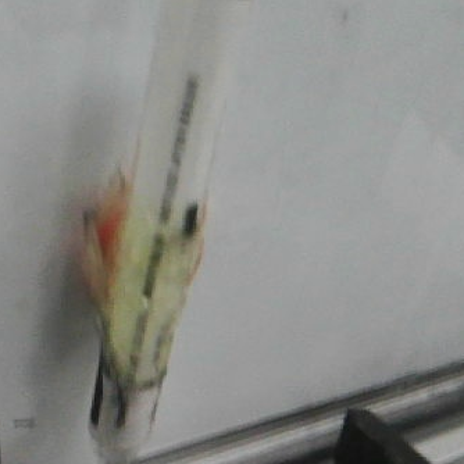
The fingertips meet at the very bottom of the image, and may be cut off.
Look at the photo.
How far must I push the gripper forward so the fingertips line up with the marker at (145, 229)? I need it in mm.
The marker at (145, 229): 28 mm.
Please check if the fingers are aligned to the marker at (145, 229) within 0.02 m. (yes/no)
no
